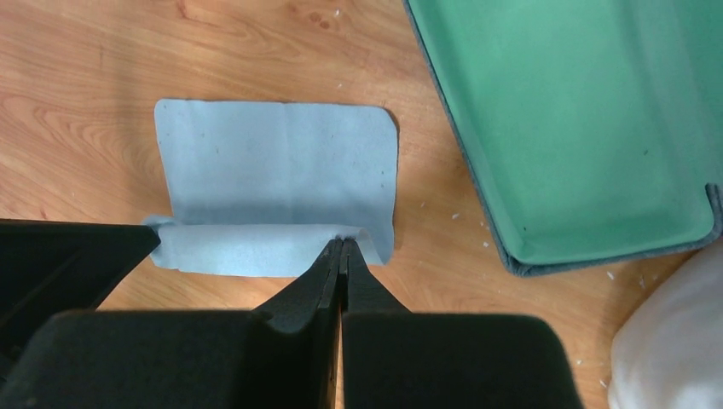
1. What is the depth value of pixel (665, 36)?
Roughly 11.3 cm
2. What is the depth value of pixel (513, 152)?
Roughly 14.1 cm
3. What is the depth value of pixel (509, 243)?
Roughly 14.1 cm
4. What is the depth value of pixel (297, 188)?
Roughly 18.5 cm
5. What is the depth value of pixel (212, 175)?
Roughly 20.2 cm
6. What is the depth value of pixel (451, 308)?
Roughly 17.6 cm
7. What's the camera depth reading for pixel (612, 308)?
Roughly 15.0 cm
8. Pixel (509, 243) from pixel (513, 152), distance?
Roughly 3.5 cm
